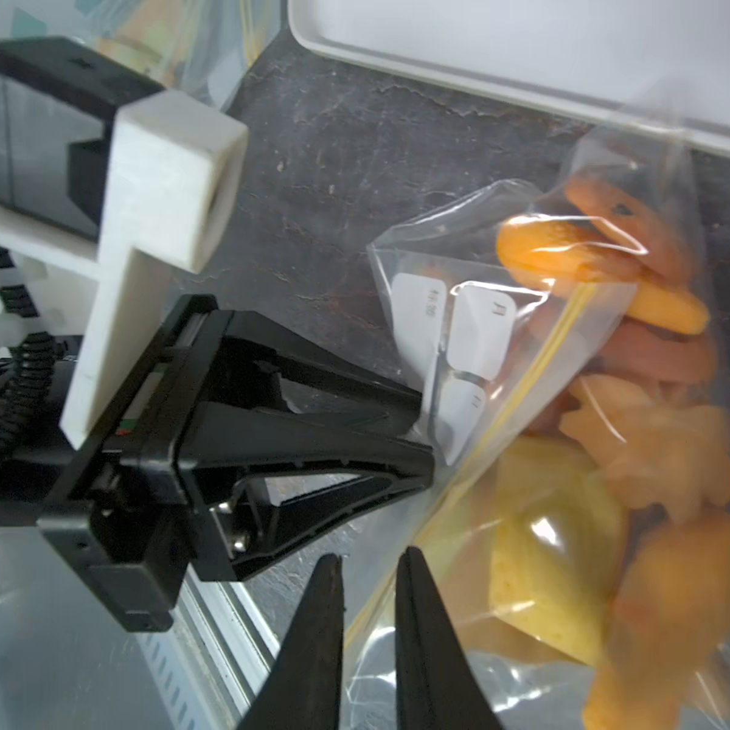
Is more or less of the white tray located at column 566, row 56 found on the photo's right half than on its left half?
more
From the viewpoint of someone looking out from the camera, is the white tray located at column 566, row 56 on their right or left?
right
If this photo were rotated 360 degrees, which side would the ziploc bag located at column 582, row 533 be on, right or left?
right
